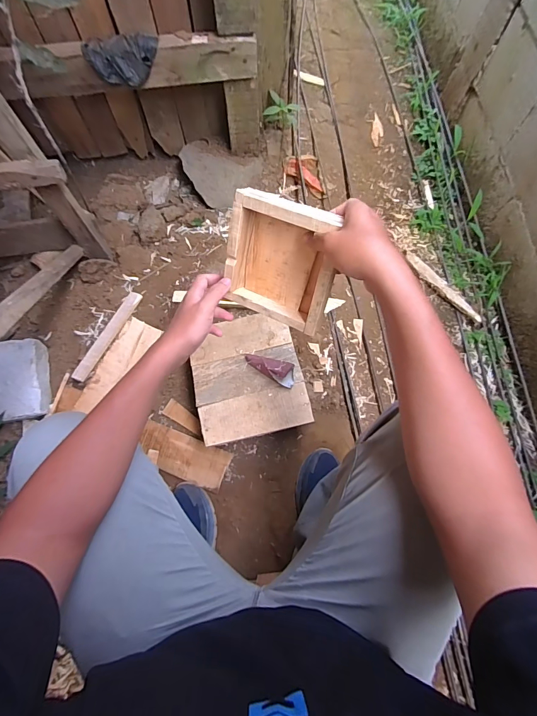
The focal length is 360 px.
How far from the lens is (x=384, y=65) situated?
1375 millimetres

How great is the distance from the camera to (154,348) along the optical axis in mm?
456

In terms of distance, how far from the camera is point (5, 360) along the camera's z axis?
902mm

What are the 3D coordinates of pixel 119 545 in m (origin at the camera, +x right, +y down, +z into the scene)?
(-0.183, 0.230, 0.439)

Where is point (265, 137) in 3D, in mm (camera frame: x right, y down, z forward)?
(-11, -719, 1165)

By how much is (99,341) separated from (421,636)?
930 mm

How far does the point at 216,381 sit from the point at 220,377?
1.2cm

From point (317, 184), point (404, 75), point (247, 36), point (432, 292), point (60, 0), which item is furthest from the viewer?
point (404, 75)

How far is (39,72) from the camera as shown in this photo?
2.644 ft

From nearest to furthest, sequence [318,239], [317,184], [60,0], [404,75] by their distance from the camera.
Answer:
[318,239]
[60,0]
[317,184]
[404,75]

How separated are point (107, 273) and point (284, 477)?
0.762 metres

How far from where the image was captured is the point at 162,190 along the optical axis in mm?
1170

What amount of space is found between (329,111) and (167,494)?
135.7 cm

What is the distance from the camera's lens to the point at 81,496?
37.8 cm

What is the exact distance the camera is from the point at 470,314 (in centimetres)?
99.4

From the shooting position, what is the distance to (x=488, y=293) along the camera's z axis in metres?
1.001

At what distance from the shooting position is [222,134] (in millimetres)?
1129

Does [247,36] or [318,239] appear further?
[247,36]

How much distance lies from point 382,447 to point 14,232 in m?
1.071

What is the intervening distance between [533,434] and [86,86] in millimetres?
1396

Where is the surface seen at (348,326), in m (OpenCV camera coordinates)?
(0.216, -0.084, 0.965)

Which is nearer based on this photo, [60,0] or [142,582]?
[142,582]

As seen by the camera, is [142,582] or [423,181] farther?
[423,181]
